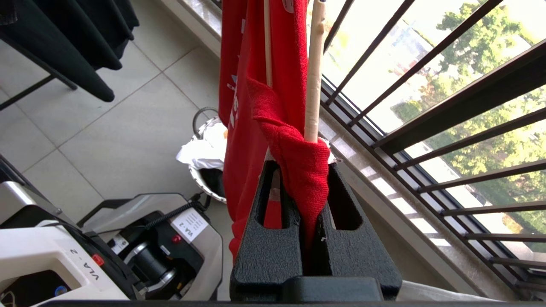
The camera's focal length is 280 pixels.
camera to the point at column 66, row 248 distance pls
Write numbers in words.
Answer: three hundred eighty-nine millimetres
